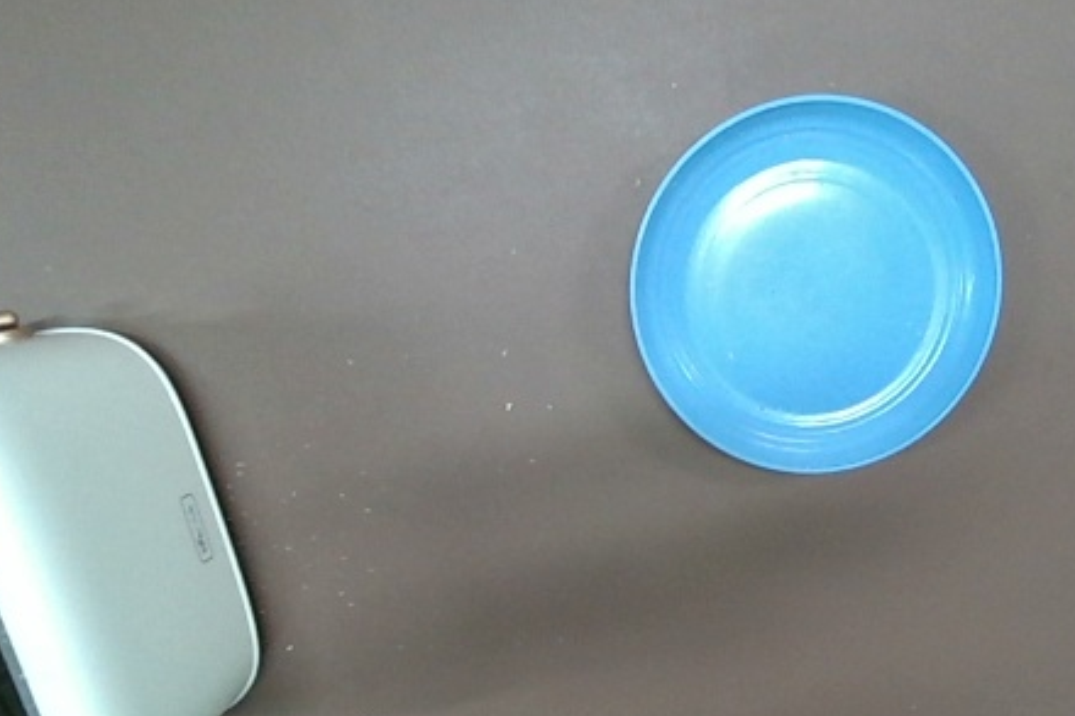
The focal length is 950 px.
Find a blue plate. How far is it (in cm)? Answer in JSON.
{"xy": [817, 289], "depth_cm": 51.6}
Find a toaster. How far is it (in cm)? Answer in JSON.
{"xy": [72, 634], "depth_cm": 39.4}
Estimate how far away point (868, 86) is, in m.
0.501
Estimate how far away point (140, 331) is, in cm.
51.9
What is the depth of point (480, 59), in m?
0.493
